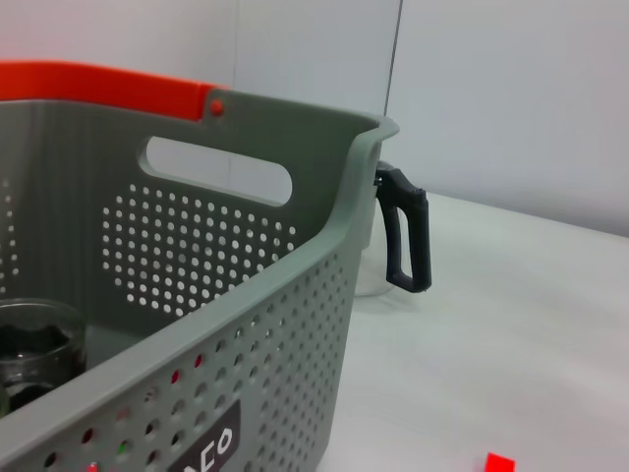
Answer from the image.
Which is nearest the camera out of point x=556, y=104 and point x=26, y=148?

point x=26, y=148

Depth ordering question: point x=172, y=348 in front of point x=178, y=288 relative to the camera? Write 1 for yes and 0 for no.

1

Relative to the camera, is point x=81, y=425 farther off than point x=591, y=63? Write 1 for yes and 0 for no.

0

If I'm looking through this camera, how far away is point x=428, y=60? Report lengths in mm. Roughly is fine. Don't use digits.

eight hundred sixty-one millimetres

Point x=591, y=63 from point x=556, y=104, distance? Report lengths in mm. Roughly is fine. Don't use digits.

sixty-four millimetres

